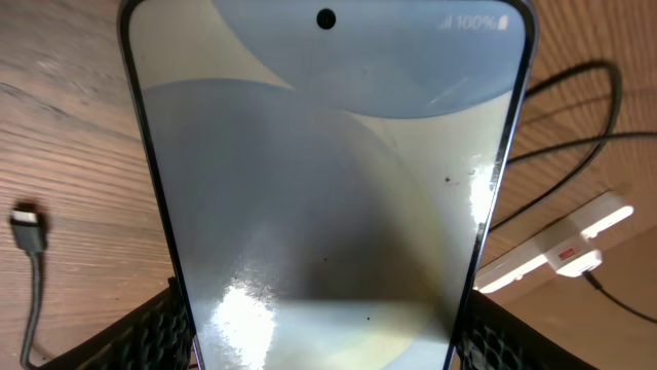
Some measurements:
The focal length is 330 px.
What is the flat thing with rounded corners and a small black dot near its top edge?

A smartphone

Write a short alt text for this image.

A smartphone between two dark gripper fingers above a wooden surface with black cables and a white power strip.

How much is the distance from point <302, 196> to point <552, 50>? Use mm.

179

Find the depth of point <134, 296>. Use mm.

233

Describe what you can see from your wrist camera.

A smartphone with a pale grey and blue screen fills the middle of the view, with dark ridged gripper fingers at the lower left and right. Behind it is a brown wood-grain surface with a black cable connector on the left. On the right are more black cables and a white power strip with a plug in it.

